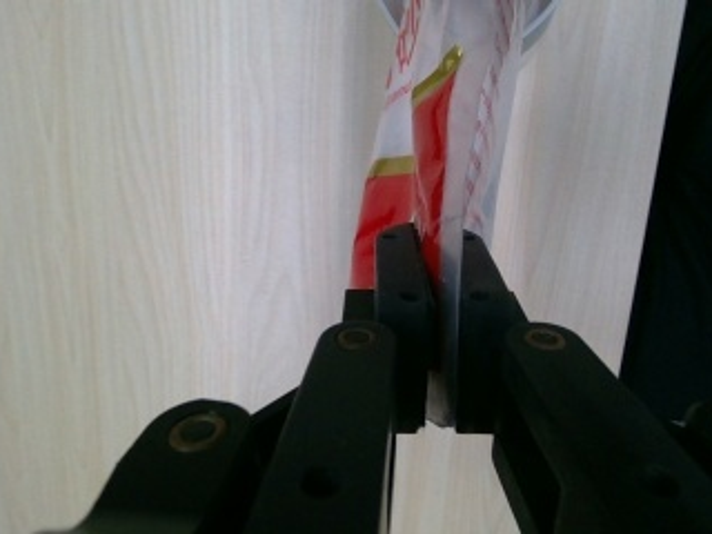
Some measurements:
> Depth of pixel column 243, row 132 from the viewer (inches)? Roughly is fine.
Around 13 in.
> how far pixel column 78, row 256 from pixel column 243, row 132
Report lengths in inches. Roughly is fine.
7 in or so.
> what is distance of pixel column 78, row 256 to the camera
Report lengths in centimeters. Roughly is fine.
About 39 cm from the camera.
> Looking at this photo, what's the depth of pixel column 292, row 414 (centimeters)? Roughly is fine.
Looks like 6 cm.
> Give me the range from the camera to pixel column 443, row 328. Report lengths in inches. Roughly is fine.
That's 4 in.
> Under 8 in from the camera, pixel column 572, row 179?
no
